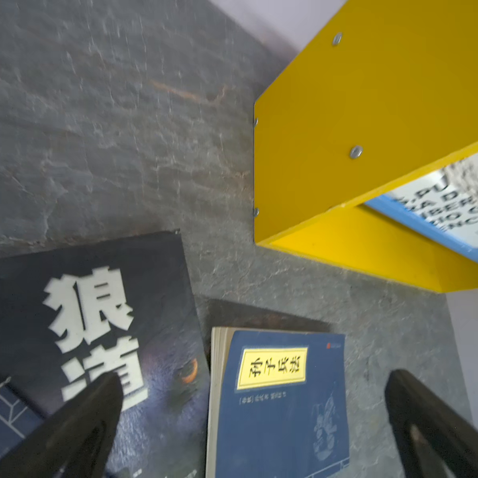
For someone being photographed and looking back at this camera, is the black book at pixel 53,317 on their left or right?
right
If you covered the right half of this photo with your hand, would most of the black book at pixel 53,317 still be visible?
yes
